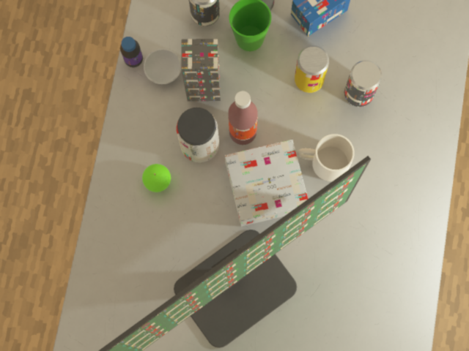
**What's the camera's distance to the box near (266, 181) in cm? No need to be exact. Say it as you would aloud.**
One hundred eighty-two centimetres

**Under 290 centimetres from the camera, the spot at (210, 281)?**
Yes

**what is distance of the can near (311, 69) to the camera
Measure in cm. No need to be exact. Say it as you would aloud.**
One hundred eighty-two centimetres

**I'd like the distance from the camera to the monitor near (250, 289). Measure in cm. No need to be exact. Say it as you would aloud.**
One hundred eighty-three centimetres

**Estimate the distance that separates the can near (311, 69) and the monitor near (250, 289). Measure in cm. No need to be exact. Say it as you would aloud.**
Forty-eight centimetres

**Is the spot at (42, 178) nearer the camera than the spot at (248, 276) is?**
No

**What distance is the jar near (198, 134) from the camera at in cm? No need to be exact. Say it as you would aloud.**
One hundred seventy-six centimetres

